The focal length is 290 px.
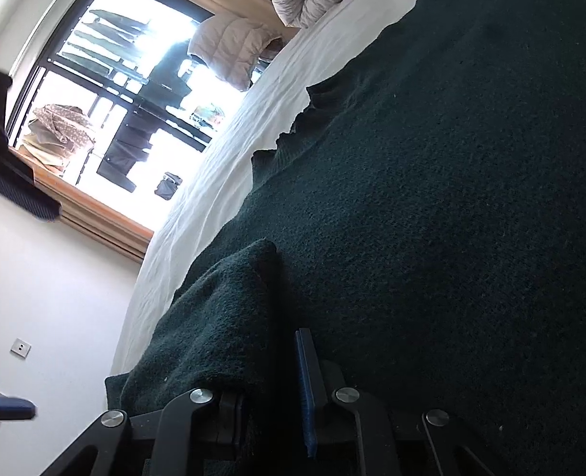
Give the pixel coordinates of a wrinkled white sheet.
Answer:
(208,184)

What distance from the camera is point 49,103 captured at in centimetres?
208.8

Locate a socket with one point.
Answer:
[20,347]

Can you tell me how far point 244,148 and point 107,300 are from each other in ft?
5.300

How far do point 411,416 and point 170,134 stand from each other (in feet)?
8.123

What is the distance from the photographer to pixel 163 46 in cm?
231.6

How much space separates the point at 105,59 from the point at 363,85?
9.893 ft

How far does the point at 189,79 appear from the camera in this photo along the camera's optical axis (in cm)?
289.1

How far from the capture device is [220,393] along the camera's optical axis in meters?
0.075

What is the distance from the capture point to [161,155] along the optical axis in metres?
3.218

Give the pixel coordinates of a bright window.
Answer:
(131, 89)

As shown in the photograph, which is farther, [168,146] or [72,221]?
[168,146]

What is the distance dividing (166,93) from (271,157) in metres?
3.225

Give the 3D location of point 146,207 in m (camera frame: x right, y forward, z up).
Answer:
(-1.713, 3.178, 0.383)

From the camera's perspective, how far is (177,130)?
2140mm

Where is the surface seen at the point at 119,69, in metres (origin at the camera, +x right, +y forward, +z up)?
(-1.599, 2.138, 1.655)

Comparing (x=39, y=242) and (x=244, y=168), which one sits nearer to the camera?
(x=244, y=168)

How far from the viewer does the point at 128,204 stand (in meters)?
3.079

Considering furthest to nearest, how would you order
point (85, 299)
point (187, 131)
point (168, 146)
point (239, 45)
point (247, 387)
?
point (168, 146), point (187, 131), point (239, 45), point (85, 299), point (247, 387)

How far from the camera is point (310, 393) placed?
71 millimetres
